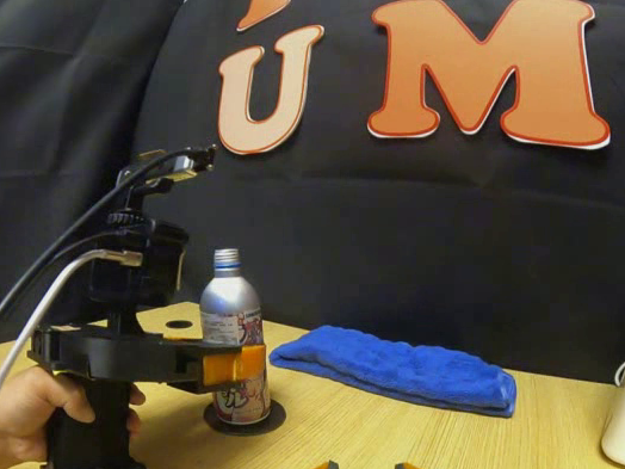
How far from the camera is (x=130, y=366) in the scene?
194mm

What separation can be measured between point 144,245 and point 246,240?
1.857 ft

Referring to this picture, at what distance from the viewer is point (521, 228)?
487 mm

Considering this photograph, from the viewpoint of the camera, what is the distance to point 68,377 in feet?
0.66

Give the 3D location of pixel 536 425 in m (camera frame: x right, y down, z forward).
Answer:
(0.271, 0.255, 0.347)

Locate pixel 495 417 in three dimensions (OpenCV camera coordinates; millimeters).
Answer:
(227, 253, 383)

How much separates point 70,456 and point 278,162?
2.206 feet

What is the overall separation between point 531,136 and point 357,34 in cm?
40.1

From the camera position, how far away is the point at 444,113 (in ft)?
1.80

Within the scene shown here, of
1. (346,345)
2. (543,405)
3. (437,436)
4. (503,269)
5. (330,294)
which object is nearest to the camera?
(437,436)

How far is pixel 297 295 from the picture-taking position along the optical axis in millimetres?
744

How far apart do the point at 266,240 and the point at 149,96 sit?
0.73 meters

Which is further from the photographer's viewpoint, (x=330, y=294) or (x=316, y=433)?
(x=330, y=294)

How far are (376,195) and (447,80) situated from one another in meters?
0.25

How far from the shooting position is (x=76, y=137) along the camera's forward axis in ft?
2.85

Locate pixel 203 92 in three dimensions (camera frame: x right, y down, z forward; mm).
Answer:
(-293, -435, 920)

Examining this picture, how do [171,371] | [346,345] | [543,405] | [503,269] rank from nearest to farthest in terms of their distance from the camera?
[171,371] < [543,405] < [503,269] < [346,345]

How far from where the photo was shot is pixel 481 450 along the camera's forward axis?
0.31 metres

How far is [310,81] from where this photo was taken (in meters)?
0.71

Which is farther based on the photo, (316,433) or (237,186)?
(237,186)

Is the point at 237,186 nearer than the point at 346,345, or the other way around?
the point at 346,345

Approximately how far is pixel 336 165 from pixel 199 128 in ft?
1.46

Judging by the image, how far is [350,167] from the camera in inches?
26.09
